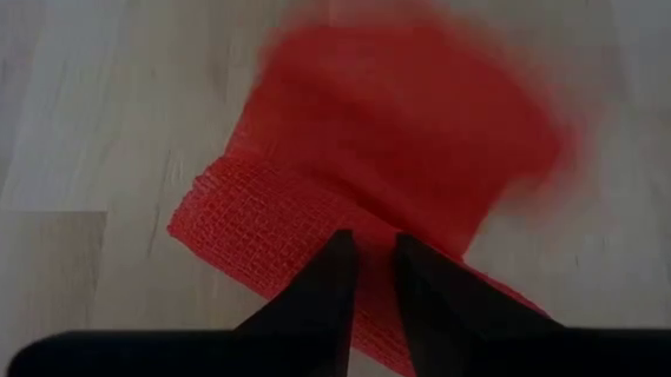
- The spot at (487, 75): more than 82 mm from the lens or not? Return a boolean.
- true
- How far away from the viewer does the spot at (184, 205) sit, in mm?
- 115 mm
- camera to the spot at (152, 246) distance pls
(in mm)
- 138 mm
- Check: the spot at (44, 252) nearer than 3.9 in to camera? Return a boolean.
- false
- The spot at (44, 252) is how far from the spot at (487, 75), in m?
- 0.177 m
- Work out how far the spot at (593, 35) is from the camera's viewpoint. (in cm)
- 15.6 cm
